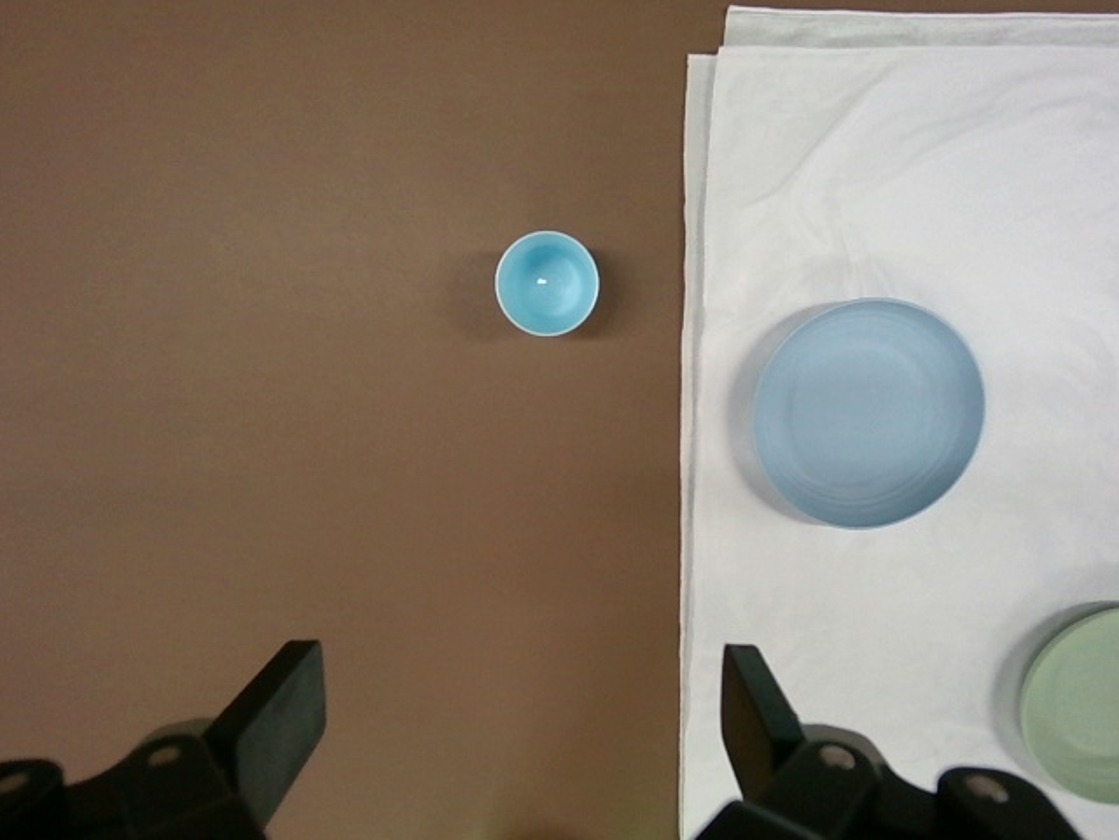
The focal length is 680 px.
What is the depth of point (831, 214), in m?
0.566
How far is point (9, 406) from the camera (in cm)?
61.1
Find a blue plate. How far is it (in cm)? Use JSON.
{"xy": [869, 410], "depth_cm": 58.8}
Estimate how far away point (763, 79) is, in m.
0.550
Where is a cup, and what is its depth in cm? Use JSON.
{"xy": [544, 284], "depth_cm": 57.7}
